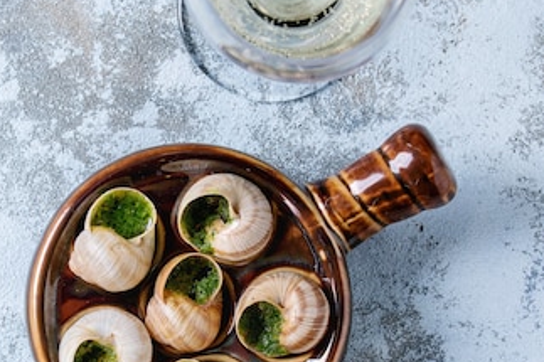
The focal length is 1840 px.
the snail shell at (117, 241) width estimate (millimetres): 42
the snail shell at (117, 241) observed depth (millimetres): 726
